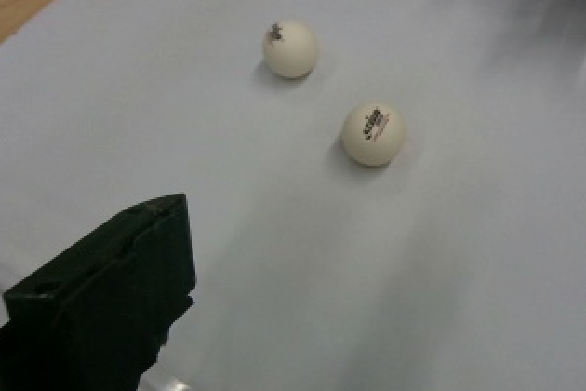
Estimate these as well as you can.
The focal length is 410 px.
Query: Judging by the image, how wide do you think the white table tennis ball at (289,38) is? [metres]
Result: 0.038
